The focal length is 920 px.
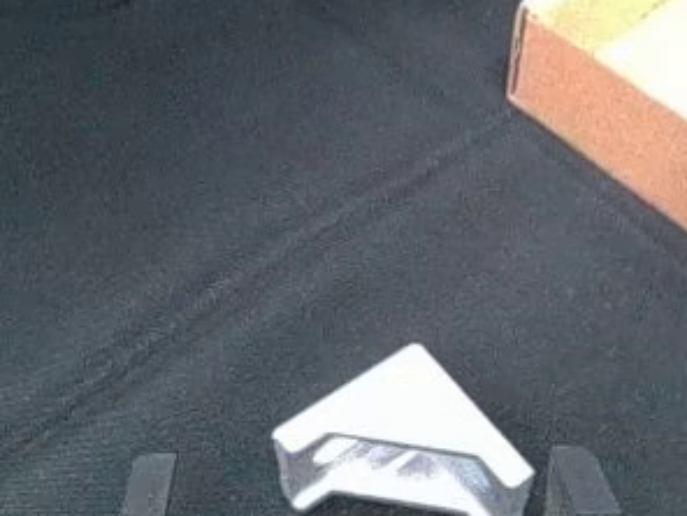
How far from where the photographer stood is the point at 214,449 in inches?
9.27

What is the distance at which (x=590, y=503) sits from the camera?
0.152m

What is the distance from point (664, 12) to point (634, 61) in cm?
2.9

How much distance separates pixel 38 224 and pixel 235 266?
6.4cm

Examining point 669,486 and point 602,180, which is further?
point 602,180

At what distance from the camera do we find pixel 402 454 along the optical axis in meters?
0.225

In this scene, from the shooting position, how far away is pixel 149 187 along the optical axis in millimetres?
282

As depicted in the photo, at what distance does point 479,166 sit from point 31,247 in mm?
139

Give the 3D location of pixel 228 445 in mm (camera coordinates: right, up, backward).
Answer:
(-29, -47, -236)

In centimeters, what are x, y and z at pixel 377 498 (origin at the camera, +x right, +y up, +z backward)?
(0.8, -5.7, -22.7)

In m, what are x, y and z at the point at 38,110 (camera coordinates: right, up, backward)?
(-0.103, 0.050, -0.301)

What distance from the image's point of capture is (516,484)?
194mm

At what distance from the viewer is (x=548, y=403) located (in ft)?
0.794

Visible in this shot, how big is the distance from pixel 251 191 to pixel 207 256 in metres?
0.027

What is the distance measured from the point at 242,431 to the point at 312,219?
0.069 meters

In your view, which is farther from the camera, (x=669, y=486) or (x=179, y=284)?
(x=179, y=284)

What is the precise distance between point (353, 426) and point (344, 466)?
0.088 ft

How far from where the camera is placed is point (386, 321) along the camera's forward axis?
0.838 feet

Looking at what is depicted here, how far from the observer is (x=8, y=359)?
249 mm

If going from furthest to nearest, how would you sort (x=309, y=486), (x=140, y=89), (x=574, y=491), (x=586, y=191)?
(x=140, y=89), (x=586, y=191), (x=309, y=486), (x=574, y=491)

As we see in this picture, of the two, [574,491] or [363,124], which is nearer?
[574,491]

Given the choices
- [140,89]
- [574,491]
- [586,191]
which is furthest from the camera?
[140,89]

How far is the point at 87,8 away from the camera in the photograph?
329 millimetres
